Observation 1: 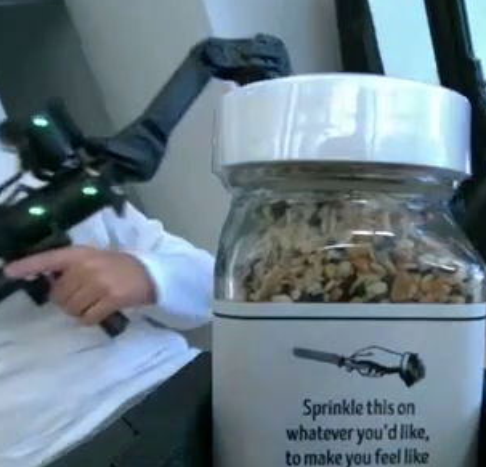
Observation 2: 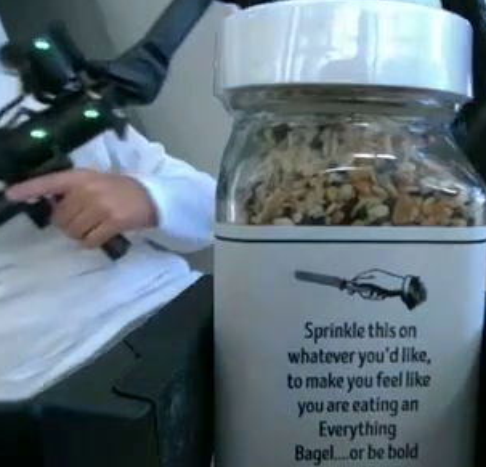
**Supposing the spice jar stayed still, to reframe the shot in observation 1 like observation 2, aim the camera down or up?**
down

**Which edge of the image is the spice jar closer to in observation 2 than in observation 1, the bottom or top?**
top

